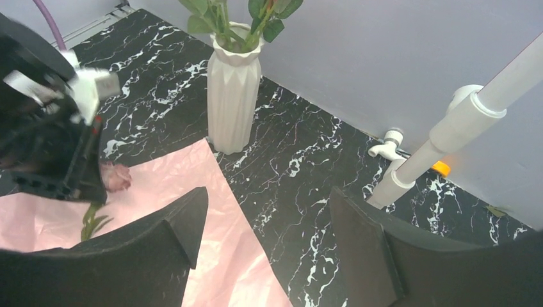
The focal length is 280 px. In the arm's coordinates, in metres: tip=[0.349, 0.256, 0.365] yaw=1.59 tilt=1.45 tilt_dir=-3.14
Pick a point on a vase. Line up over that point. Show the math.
Vase: pixel (234, 70)
Spot straight below the gripper: (234, 285)
Offset right in the image ≈ -0.026 m
Offset up in the image ≈ 0.237 m
Image right, in the arm's axes = (cos(yaw), sin(yaw)) = (cos(1.59), sin(1.59)) = (-0.019, 1.000)
Image up, in the arm's axes = (-sin(yaw), cos(yaw)) = (-1.000, -0.019)
Move = offset right × image right + offset up × image up = -0.026 × (-0.019, 1.000) + 0.237 × (-1.000, -0.019) = (-0.237, -0.031) m
Goal = tip + move = (0.349, 0.256) + (-0.237, -0.031) = (0.112, 0.225) m
Distance to move = √((-0.237)² + (-0.031)²) = 0.239 m
Lined up to begin with (within 0.02 m)? 0.239 ≥ 0.02, so no
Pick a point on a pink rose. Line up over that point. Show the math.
Pink rose: pixel (116, 177)
Spot straight below the gripper: (234, 285)
Offset right in the image ≈ -0.190 m
Offset up in the image ≈ 0.138 m
Image right, in the arm's axes = (cos(yaw), sin(yaw)) = (cos(1.59), sin(1.59)) = (-0.019, 1.000)
Image up, in the arm's axes = (-sin(yaw), cos(yaw)) = (-1.000, -0.019)
Move = offset right × image right + offset up × image up = -0.190 × (-0.019, 1.000) + 0.138 × (-1.000, -0.019) = (-0.134, -0.193) m
Goal = tip + move = (0.349, 0.256) + (-0.134, -0.193) = (0.215, 0.063) m
Distance to move = √((-0.134)² + (-0.193)²) = 0.235 m
Lined up to begin with (within 0.02 m)? 0.235 ≥ 0.02, so no
